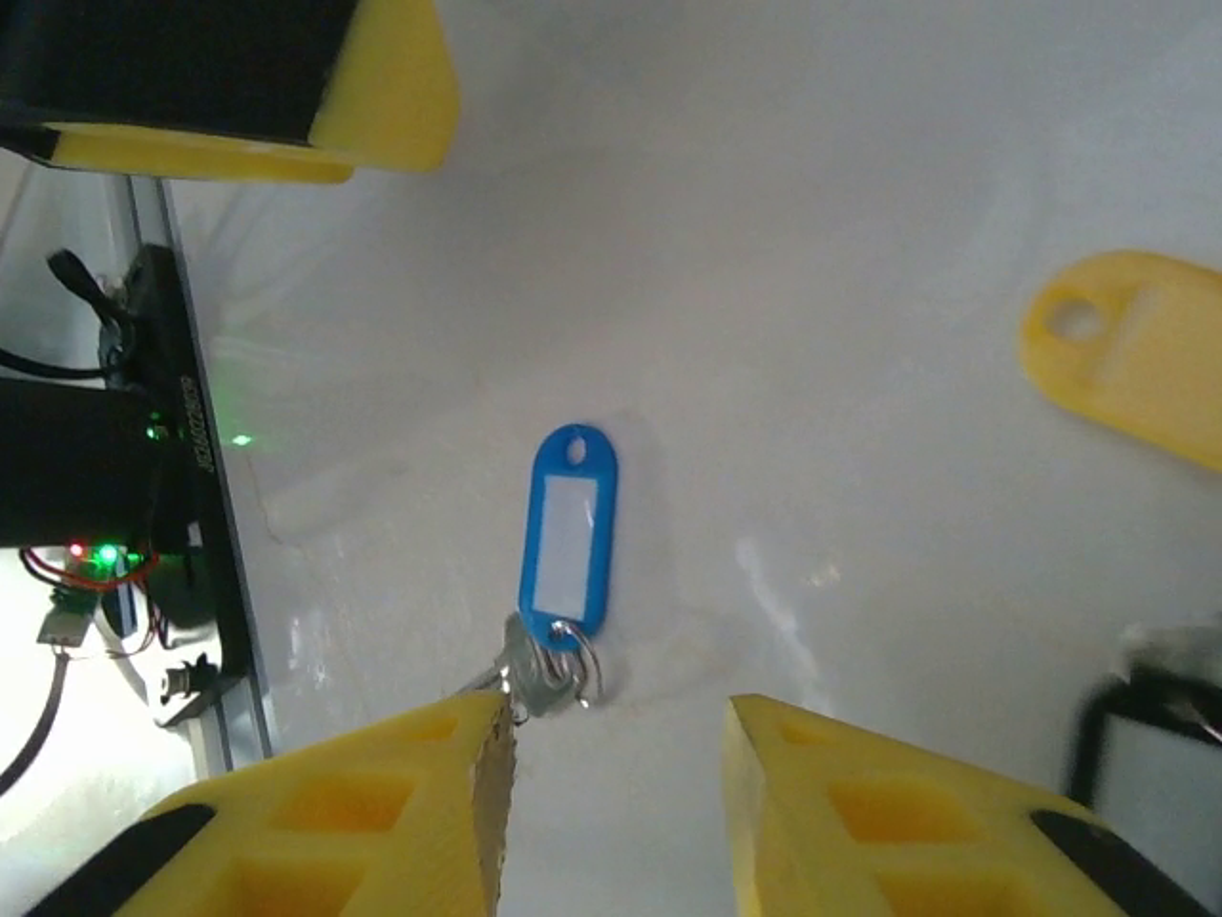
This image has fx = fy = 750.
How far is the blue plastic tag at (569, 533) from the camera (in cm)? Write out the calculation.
True span ≈ 4.9 cm
Opposite edges: (558, 649), (580, 425)
Span in pixels = sqrt((580 - 558)^2 + (649 - 425)^2) = 225 px
Distance from the camera = focal length * true span / span in pixels = 750 * 4.9 / 225 = 16.3 cm
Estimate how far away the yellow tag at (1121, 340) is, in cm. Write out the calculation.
True span ≈ 2.3 cm
Opposite edges: (1121, 253), (1121, 428)
Span in pixels = 428 - 253 = 175 px
Distance from the camera = focal length * true span / span in pixels = 750 * 2.3 / 175 = 9.9 cm
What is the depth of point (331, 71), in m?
0.106
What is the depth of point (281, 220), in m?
0.265
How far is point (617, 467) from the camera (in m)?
0.159
